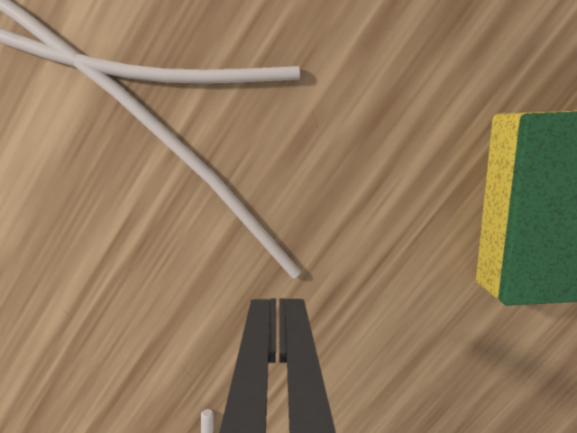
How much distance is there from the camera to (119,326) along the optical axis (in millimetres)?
214

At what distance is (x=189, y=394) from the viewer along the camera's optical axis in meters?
0.228

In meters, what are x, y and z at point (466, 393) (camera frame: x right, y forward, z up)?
(0.112, 0.236, -0.111)

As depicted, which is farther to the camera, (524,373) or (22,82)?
(524,373)

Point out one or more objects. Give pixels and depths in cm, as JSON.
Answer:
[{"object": "sponge", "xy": [530, 209], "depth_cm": 17.6}]

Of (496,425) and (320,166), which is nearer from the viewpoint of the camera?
(320,166)

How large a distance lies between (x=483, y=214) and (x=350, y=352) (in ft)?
0.357

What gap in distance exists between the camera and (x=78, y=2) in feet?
0.562

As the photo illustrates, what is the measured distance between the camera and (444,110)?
191 mm

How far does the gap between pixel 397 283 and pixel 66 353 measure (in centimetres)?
19.4

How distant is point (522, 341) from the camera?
22.8 cm

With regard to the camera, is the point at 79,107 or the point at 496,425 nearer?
the point at 79,107

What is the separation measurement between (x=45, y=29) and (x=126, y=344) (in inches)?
6.50

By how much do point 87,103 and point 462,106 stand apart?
7.30 inches

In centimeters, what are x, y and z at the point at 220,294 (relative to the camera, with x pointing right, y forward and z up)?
(-3.8, 21.2, -4.4)

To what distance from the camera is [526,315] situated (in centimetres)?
22.4

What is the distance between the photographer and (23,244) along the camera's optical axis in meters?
0.199

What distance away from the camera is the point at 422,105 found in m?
0.190
